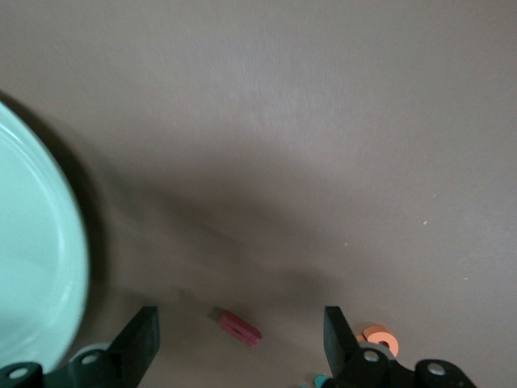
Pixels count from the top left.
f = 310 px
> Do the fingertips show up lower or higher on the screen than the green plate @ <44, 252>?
Lower
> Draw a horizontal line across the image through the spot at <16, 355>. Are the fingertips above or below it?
Above
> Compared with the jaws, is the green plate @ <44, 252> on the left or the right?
Left
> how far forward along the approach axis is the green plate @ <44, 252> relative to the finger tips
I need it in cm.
1.2 centimetres
